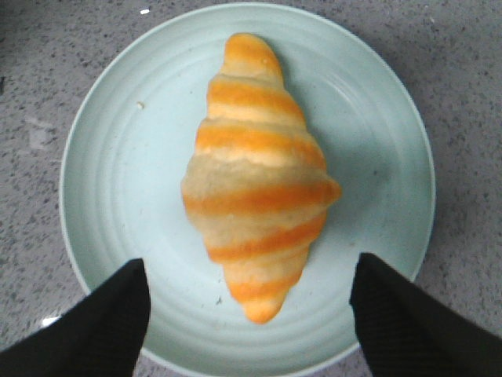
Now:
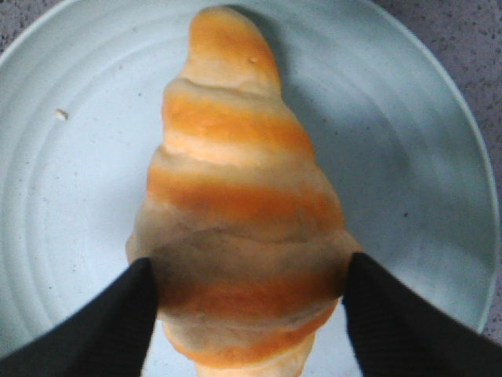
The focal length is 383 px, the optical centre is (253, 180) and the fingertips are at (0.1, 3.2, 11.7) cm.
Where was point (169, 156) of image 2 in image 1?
[210, 120]
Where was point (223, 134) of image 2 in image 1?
[245, 101]
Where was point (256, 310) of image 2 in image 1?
[265, 208]
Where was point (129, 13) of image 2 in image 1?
[188, 39]
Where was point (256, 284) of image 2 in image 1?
[264, 189]
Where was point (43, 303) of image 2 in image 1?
[118, 237]
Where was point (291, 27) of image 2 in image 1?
[291, 46]
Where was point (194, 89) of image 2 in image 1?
[227, 78]
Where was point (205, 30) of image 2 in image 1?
[234, 44]
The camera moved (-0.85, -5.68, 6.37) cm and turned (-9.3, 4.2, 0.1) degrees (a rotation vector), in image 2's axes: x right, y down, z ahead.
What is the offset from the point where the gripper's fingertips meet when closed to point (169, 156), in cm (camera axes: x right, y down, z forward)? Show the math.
Same point in image 1: (210, 120)
Lens distortion: small
Without the rotation = (210, 120) rotated by (9.3, -4.2, -0.1) degrees = (179, 53)
Shift in y = 53 − 156 = -103 px
Pixels from centre = 53 − 180 = -127 px
Depth = (focal length × move down − pixels from centre × move ahead) ÷ shift = (383 × (-5.68) − (-127) × 6.37) ÷ (-103) = (-2175.44 − (-808.99)) ÷ (-103) = -1366.45 ÷ (-103) = 13.3 cm
Right of the camera = (x − centre x) × depth ÷ focal length = (169 − 253) × 13.3 ÷ 383 = -2.9 cm
Down from the camera = (y − centre y) × depth ÷ focal length = (156 − 180) × 13.3 ÷ 383 = -0.8 cm
From the fingertips = (right, down, depth) − fingertips = (-2.9, -0.8, 13.3) − (0.1, 3.2, 11.7) = (-3.0, -4.0, 1.6) cm
Would the fingertips close on that exact spot? no
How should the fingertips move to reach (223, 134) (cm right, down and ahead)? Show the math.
Same point in image 1: (245, 101)
Lens distortion: small
Without the rotation = (245, 101) rotated by (9.3, -4.2, -0.1) degrees = (215, 33)
Shift in y = 33 − 134 = -101 px
Pixels from centre = 33 − 180 = -147 px
Depth = (focal length × move down − pixels from centre × move ahead) ÷ shift = (383 × (-5.68) − (-147) × 6.37) ÷ (-101) = (-2175.44 − (-936.39)) ÷ (-101) = -1239.05 ÷ (-101) = 12.3 cm
Right of the camera = (x − centre x) × depth ÷ focal length = (223 − 253) × 12.3 ÷ 383 = -1.0 cm
Down from the camera = (y − centre y) × depth ÷ focal length = (134 − 180) × 12.3 ÷ 383 = -1.5 cm
From the fingertips = (right, down, depth) − fingertips = (-1.0, -1.5, 12.3) − (0.1, 3.2, 11.7) = (-1.1, -4.7, 0.6) cm
Would the fingertips close on that exact spot? no
